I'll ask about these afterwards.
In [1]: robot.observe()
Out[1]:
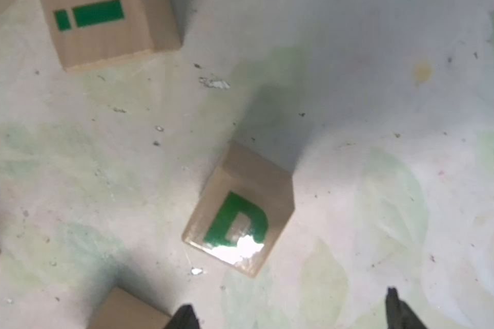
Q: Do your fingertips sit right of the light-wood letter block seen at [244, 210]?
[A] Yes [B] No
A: [A]
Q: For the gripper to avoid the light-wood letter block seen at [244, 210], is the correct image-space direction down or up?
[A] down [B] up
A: [A]
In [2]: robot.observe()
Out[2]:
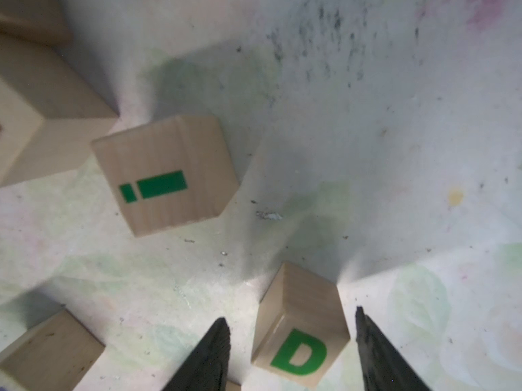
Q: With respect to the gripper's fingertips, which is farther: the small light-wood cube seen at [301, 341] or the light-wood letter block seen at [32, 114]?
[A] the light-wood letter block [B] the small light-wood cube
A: [A]
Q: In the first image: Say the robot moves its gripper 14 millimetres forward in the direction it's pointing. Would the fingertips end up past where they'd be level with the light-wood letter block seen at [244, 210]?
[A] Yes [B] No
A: [B]
